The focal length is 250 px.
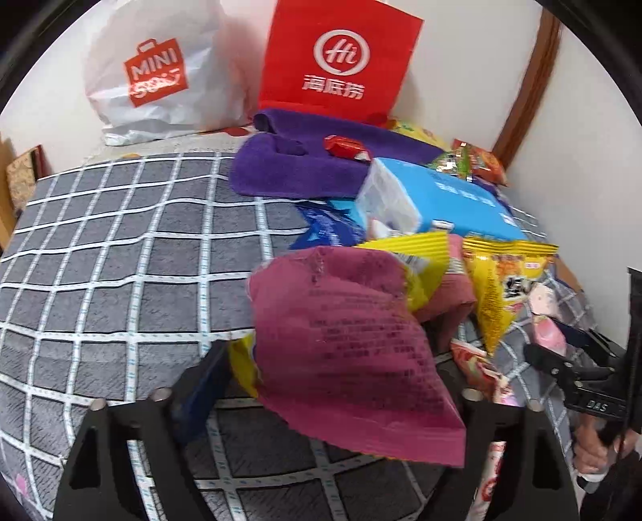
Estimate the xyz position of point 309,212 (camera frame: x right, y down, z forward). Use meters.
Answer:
(-0.005, -0.047, 0.171)

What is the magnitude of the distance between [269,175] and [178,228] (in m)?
0.085

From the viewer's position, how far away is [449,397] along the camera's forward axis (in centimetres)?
6.4

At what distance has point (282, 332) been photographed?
0.260 ft

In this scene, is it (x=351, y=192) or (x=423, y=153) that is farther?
(x=423, y=153)

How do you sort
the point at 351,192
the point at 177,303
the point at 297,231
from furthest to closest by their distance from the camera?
the point at 351,192
the point at 297,231
the point at 177,303

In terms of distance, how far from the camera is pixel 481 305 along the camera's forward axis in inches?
5.20

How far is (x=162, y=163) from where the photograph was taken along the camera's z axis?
7.83 inches

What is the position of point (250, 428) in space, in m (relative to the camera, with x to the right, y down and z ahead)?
(-0.029, 0.065, 0.089)

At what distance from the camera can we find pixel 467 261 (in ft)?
0.405

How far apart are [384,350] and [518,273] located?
11.3 cm

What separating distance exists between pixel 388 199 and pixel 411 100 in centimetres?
45.8

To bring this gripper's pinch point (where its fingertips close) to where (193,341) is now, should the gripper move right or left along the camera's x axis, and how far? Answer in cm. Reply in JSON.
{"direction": "left", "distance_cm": 6.3}

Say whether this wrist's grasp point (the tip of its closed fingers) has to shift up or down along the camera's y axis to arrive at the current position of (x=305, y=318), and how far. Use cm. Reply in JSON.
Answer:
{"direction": "up", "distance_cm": 2.2}

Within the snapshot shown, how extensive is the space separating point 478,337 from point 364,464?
12.7cm

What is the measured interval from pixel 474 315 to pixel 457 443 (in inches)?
5.66

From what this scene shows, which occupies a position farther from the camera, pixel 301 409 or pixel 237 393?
pixel 237 393

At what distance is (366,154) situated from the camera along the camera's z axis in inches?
11.05

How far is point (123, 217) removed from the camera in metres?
0.154

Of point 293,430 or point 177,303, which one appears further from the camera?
point 177,303

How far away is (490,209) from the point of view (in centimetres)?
17.5

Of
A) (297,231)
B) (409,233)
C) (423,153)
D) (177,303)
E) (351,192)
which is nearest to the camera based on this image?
(177,303)

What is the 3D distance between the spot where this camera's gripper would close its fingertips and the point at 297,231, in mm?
89

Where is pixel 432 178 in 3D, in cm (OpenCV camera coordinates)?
(9.4, -8.1, 17.2)

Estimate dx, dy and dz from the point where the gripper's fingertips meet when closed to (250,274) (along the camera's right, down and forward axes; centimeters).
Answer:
(-4.0, -3.7, 1.8)

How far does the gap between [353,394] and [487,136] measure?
31.49 inches

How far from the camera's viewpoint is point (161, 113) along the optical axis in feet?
0.778
